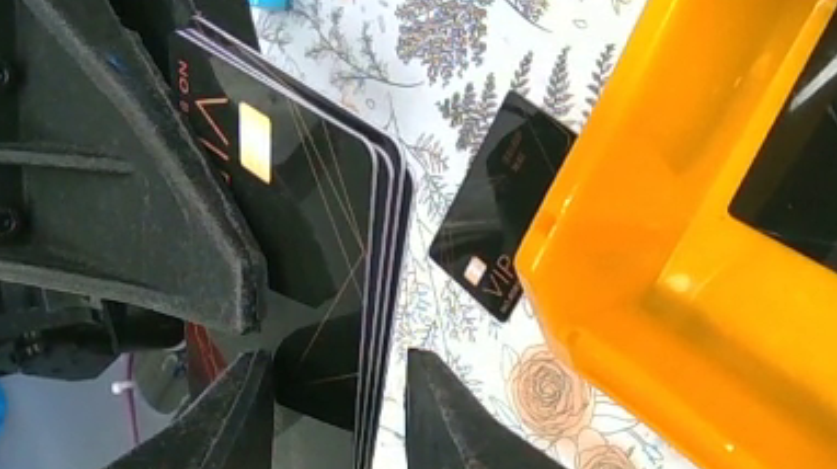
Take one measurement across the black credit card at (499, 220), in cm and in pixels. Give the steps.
Actual size ≈ 8.5 cm
Opposite edges: (466, 290), (550, 117)
Size in the image = √((550 - 466)² + (290 - 117)²) = 192 px
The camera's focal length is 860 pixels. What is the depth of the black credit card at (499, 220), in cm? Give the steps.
Depth = focal length × actual size / size in the image = 860 × 8.5 / 192 = 38.1 cm
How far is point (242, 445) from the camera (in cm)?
10.4
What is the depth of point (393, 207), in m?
0.11
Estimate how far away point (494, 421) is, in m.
0.11
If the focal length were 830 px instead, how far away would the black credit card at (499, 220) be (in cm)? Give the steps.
Depth = focal length × actual size / size in the image = 830 × 8.5 / 192 = 36.7 cm
